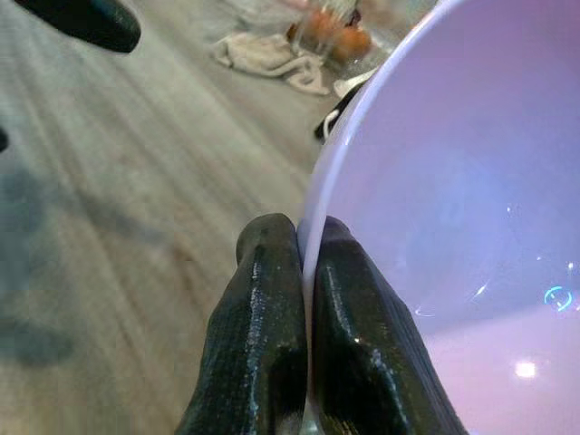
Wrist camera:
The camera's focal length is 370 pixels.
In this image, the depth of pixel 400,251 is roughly 120 mm.
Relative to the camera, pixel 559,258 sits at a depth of 138 mm.
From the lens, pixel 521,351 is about 137 mm away.
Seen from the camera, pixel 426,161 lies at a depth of 116 mm.
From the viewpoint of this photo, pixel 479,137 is 119 mm away.
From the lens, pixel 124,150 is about 262 mm away.
